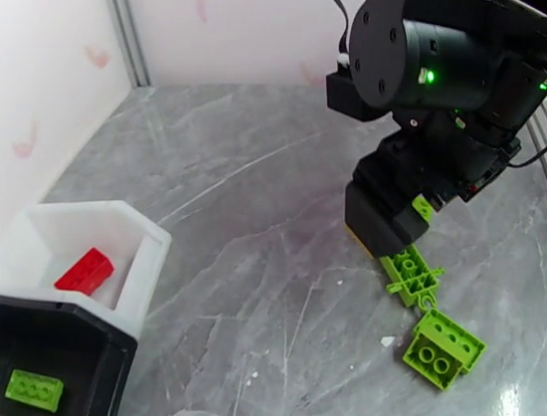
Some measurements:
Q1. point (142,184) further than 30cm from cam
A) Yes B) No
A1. A

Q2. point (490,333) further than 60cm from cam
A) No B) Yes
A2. A

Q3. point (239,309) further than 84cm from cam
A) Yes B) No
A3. B

